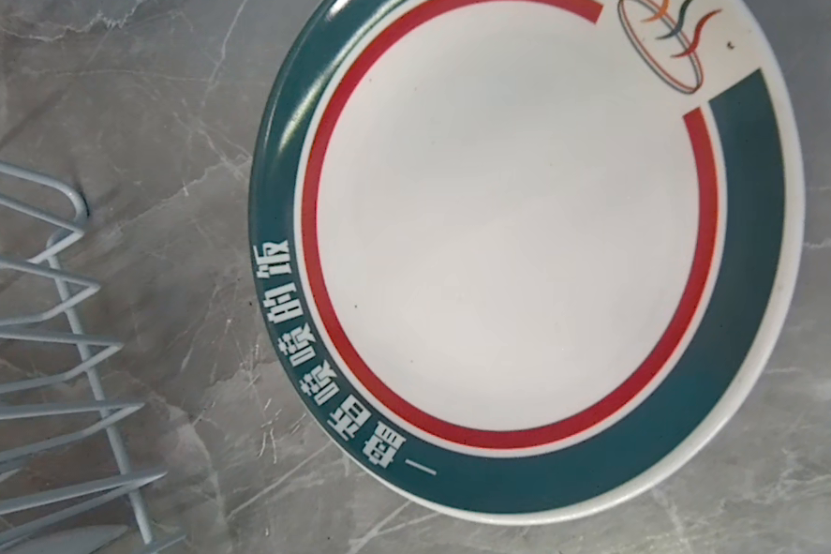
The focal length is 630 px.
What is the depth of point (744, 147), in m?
0.175
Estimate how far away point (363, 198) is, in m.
0.224
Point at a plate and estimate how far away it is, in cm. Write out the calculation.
Pixel: (526, 193)
Edges: (250, 208), (802, 208)
Size in the image = 802 − 250 = 552 px
Actual size ≈ 17.9 cm
Depth = focal length × actual size ÷ size in the image = 630 × 17.9 ÷ 552 = 20.4 cm
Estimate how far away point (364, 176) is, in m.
0.223
